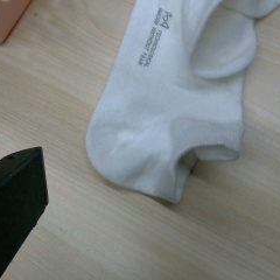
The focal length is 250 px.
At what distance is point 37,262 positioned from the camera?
15.3cm

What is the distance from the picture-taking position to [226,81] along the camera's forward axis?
158 mm

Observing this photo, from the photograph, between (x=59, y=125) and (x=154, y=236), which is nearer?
(x=154, y=236)

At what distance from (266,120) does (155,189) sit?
0.256 feet

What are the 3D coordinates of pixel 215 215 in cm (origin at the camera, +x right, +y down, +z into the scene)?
(4.3, 4.3, 14.4)

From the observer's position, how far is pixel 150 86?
16.4 cm

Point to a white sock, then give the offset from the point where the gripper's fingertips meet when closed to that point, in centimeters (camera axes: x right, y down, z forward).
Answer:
(174,111), offset (1.0, -2.4, 4.6)

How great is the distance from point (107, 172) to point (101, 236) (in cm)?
3.8

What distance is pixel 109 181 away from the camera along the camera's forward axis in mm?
156

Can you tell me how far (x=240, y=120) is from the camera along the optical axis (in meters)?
0.151

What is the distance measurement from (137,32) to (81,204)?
4.65 inches

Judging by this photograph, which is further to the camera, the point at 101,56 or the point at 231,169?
the point at 101,56

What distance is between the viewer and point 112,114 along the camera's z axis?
0.164 meters

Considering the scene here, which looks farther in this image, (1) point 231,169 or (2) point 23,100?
(2) point 23,100

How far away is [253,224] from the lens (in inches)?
5.52

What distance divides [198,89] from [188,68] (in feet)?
0.052

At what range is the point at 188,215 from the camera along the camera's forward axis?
0.146 m

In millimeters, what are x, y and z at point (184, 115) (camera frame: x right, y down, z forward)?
(28, -15, 157)
